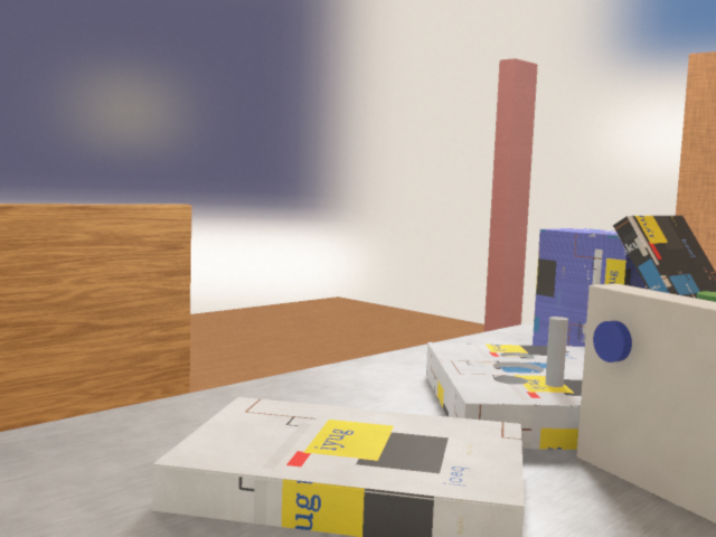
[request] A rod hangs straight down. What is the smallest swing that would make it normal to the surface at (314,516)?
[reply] 90 deg
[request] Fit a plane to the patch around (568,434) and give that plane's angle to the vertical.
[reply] 0 deg
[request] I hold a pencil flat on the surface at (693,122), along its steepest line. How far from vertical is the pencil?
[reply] 0 deg
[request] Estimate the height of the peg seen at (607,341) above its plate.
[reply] 7 mm
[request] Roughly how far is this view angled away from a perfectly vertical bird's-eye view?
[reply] 83 deg
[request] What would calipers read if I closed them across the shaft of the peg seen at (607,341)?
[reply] 26 mm
